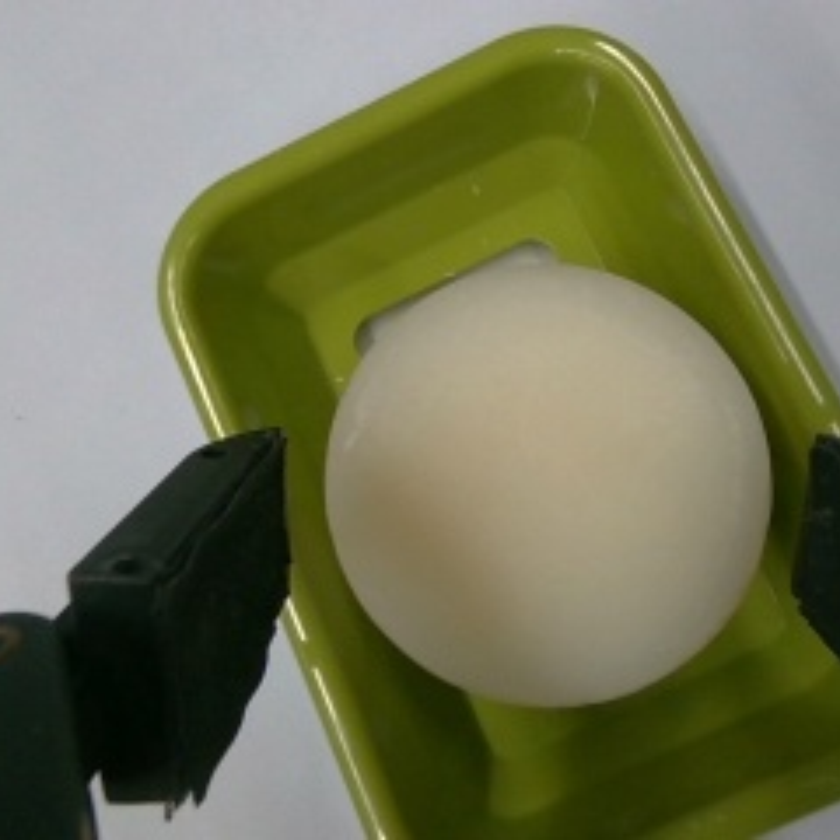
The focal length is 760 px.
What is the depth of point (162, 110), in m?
0.17
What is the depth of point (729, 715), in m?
0.12
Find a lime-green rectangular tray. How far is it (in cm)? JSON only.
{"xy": [526, 148], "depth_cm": 13.8}
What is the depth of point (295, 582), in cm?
11.7
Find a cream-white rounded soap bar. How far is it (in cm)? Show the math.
Location: (547, 484)
Opposite edges: (547, 267), (547, 705)
Size in the image = 705 - 267 = 438 px
Real size ≈ 6.2 cm
Distance from the camera = focal length × real size / size in the image = 760 × 6.2 / 438 = 10.8 cm
